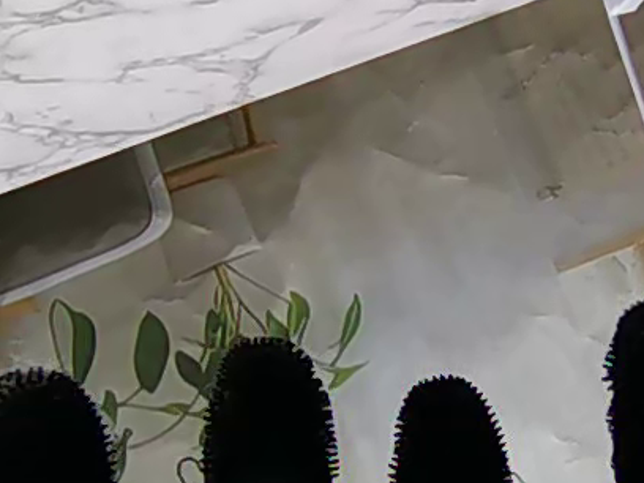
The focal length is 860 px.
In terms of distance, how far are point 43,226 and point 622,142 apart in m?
0.461

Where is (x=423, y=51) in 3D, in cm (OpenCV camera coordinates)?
(8.4, -15.0, 69.6)

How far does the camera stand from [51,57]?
30.8 cm

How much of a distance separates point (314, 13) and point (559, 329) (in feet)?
1.282

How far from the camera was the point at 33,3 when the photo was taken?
10.31 inches

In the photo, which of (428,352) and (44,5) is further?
(428,352)

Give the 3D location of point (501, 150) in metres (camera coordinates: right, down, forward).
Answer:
(0.144, -0.072, 0.680)

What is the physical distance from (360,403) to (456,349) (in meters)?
0.085

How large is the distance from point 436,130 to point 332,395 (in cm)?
22.4

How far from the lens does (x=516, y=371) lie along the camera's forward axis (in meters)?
0.656

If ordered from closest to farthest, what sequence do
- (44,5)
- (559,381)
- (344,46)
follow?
(44,5) → (344,46) → (559,381)

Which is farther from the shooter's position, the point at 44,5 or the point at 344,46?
the point at 344,46

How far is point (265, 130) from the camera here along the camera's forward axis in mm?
704

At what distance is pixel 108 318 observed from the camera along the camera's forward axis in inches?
27.70

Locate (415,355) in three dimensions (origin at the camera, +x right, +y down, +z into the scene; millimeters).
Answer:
(75, 90, 667)

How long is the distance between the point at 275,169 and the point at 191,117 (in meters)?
0.247

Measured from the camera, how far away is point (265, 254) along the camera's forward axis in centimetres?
69.2

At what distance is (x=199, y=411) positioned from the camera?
2.243 ft

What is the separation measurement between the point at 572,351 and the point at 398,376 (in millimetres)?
138

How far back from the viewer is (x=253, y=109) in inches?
27.78

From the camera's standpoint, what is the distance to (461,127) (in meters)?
0.686

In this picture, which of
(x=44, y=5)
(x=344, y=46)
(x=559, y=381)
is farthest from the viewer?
(x=559, y=381)
